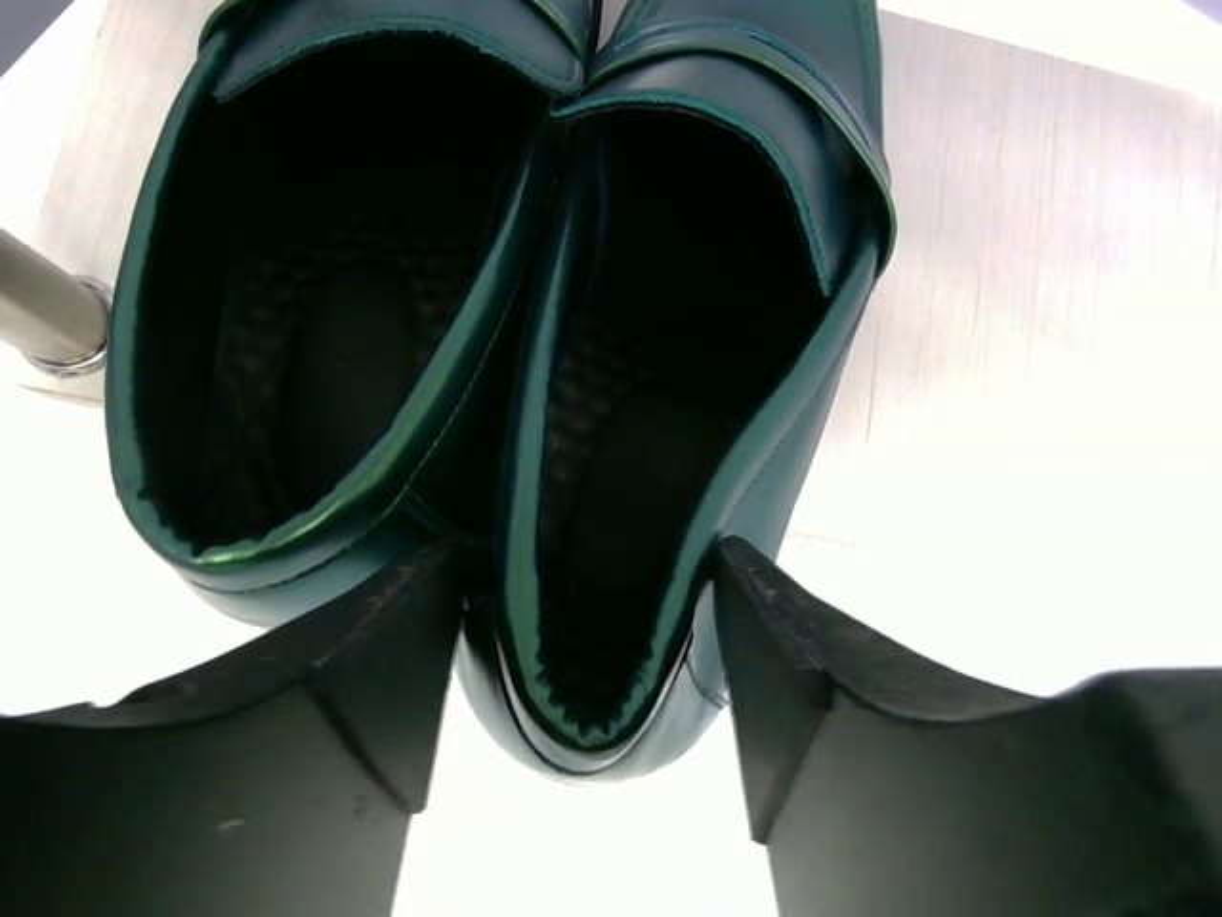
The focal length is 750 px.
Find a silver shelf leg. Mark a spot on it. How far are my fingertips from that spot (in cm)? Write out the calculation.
Where the fingertips would meet: pixel (586, 550), depth ≈ 14.9 cm
Silver shelf leg: pixel (50, 316), depth ≈ 19.0 cm
Forward = object depth - fingertip depth = 19.0 - 14.9 = 4.1 cm
Right of the fingertips ≈ -14.0 cm
Down from the fingertips ≈ -5.5 cm
Straight-line distance = sqrt(forward^2 + right^2 + down^2) = sqrt(4.1^2 + (-14.0)^2 + (-5.5)^2) = 15.6 cm
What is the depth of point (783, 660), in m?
0.091
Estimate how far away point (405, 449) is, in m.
0.127
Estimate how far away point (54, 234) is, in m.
0.254
